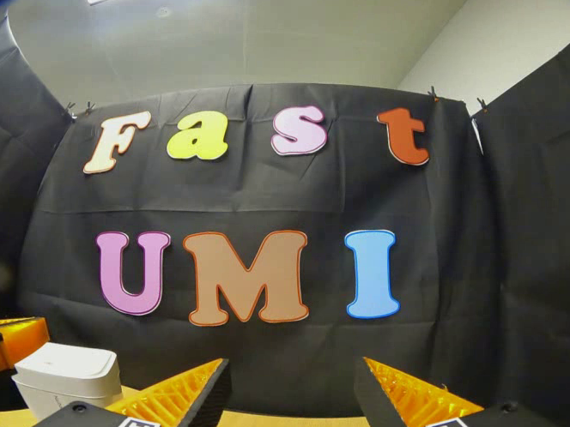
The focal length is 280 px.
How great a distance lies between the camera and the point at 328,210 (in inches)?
32.90

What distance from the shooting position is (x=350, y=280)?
2.486 ft

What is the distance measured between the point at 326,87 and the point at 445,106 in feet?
1.856

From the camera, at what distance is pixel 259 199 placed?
2.830 feet

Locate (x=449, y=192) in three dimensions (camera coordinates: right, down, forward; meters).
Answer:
(0.554, -0.104, 0.848)

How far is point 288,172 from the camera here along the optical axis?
35.63 inches

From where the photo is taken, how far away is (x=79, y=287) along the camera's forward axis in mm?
750

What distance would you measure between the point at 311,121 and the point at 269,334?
2.759 feet

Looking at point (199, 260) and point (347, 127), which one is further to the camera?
point (347, 127)

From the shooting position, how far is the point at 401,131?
998 millimetres

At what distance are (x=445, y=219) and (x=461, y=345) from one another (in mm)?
465

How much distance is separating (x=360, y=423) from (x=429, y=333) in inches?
14.34

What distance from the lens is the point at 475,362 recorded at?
24.88 inches

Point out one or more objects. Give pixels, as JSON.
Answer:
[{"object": "bin", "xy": [68, 381]}]

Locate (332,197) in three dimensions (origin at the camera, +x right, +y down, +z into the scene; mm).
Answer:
(144, -58, 852)

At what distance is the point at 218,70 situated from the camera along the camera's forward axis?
1965 mm

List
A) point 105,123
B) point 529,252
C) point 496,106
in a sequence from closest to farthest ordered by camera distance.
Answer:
1. point 529,252
2. point 496,106
3. point 105,123

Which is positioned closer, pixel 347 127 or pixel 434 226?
pixel 434 226
